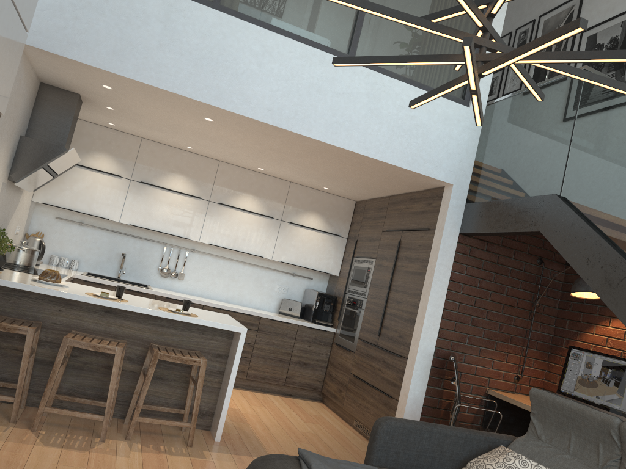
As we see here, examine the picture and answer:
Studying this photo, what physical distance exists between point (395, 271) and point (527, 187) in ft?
5.26

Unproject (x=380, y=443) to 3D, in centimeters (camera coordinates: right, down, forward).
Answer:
(37, 116, 299)

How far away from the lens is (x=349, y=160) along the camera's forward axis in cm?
469

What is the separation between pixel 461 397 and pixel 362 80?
2820 mm

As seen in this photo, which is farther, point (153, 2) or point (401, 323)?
point (401, 323)

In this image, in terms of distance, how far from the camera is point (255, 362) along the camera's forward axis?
19.5 feet

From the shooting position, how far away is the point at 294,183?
639 cm

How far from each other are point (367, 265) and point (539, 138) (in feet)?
7.75

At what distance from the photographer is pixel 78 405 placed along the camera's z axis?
3898mm

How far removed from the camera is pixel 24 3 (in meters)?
2.25

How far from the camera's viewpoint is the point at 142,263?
20.1ft

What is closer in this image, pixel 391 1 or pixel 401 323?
pixel 391 1

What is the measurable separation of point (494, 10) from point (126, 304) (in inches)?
121

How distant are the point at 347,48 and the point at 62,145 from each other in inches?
94.6

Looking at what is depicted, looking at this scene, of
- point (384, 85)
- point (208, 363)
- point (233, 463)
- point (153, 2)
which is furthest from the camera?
point (384, 85)

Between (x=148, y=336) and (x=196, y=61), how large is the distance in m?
2.07

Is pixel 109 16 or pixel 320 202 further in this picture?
pixel 320 202

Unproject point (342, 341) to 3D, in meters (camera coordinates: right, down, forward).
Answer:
(0.32, 1.19, 6.02)

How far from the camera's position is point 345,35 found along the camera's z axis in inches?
174

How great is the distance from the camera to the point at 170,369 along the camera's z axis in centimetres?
411

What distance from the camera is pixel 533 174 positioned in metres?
4.05

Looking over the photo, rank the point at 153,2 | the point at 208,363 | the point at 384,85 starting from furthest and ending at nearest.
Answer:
the point at 384,85 > the point at 208,363 > the point at 153,2

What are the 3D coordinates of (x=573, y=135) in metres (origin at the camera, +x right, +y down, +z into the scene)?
(1.81, -0.69, 3.77)
